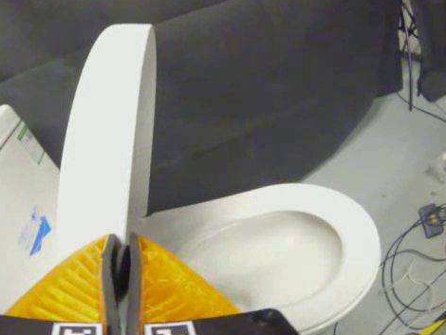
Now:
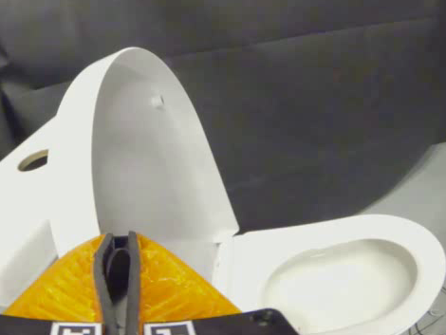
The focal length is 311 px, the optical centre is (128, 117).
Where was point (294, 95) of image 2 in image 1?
[194, 73]
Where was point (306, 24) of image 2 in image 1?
[192, 1]
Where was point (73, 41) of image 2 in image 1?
out of view
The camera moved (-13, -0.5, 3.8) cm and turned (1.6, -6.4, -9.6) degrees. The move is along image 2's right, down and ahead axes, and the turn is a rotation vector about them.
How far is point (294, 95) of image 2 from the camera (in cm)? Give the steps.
Match in image 1: (194, 73)
Lens distortion: too large to triangulate
Depth by eye: about 61.2 cm
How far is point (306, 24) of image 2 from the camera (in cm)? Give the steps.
Match in image 1: (192, 1)
Lens distortion: too large to triangulate
Depth by eye: about 54.9 cm
